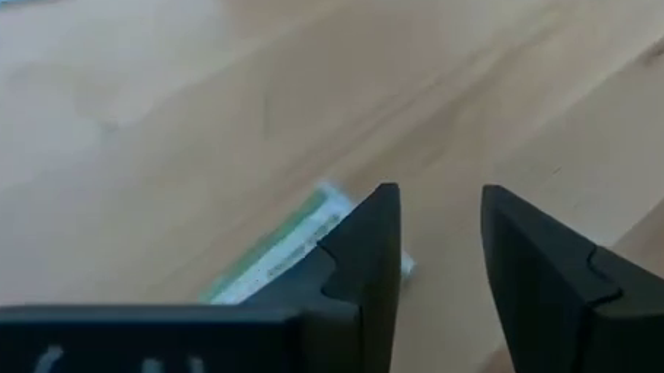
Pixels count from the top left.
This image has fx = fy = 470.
What left-right and up-down translation of the end effector aligns it with the green-white strip packet at (x=289, y=242), leaving depth alone, in centimeters? Digits only. Use signs: + is left and up. [4.8, -3.4]
find the forward offset of the green-white strip packet at (x=289, y=242) from the fingertips along the gripper's pointing direction
Give it in centimeters. Digits only. 3.8
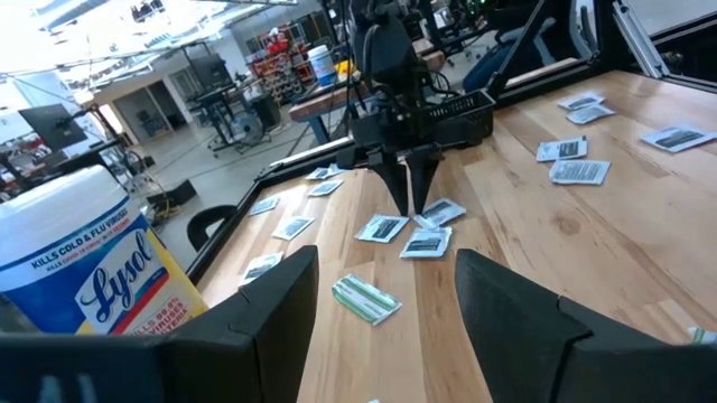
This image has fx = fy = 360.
What left-right and up-down translation of the end effector aligns it with the green-white strip packet at (x=372, y=303), leaving depth alone, in centimeters? Digits only. Use signs: + is left and up. [0.0, -15.8]
find the forward offset of the white packet at (x=571, y=172) from the fingertips along the gripper's pointing direction
Give it in centimeters. Digits only. 33.1
